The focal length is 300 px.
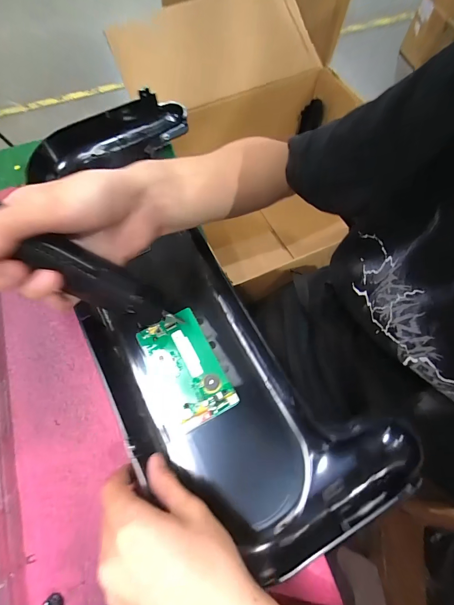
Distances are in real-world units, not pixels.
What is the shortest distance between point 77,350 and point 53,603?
0.199 meters

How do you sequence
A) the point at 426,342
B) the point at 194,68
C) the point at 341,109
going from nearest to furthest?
the point at 426,342, the point at 341,109, the point at 194,68

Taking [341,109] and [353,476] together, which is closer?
[353,476]

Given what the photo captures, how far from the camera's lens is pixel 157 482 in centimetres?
22.9

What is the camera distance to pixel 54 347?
311mm

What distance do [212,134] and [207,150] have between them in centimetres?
5.1

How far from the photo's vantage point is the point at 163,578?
17.0 cm

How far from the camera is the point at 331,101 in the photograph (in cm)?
91.2

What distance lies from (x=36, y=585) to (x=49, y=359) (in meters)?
0.181

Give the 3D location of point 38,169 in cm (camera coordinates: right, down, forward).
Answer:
(-22.4, -15.9, 36.2)

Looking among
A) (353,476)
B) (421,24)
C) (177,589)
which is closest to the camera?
(177,589)

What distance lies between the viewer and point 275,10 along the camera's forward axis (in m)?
0.870

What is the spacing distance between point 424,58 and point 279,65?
965mm

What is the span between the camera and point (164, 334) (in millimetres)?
304

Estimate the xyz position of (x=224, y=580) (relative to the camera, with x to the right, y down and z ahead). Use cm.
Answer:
(-0.1, 15.8, 17.2)

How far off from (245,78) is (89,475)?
1.274 metres

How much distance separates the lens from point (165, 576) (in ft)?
0.560

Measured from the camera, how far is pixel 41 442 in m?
0.279

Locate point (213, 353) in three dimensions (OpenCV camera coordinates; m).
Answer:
(-0.013, 0.050, 0.299)

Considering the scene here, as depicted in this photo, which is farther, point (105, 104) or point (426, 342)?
point (105, 104)

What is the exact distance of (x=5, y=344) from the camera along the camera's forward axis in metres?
0.314

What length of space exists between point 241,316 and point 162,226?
0.122 meters

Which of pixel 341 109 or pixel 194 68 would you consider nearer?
pixel 341 109
